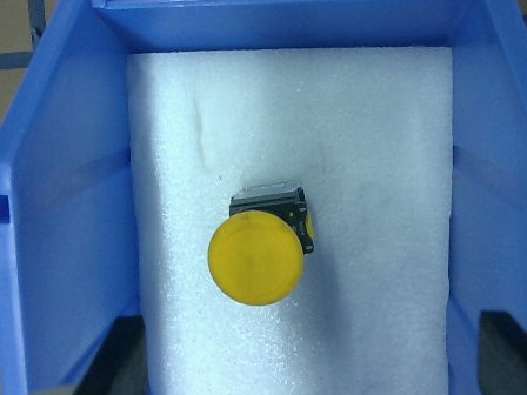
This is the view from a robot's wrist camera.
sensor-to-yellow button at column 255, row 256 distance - 0.21 m
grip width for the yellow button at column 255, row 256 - 0.04 m
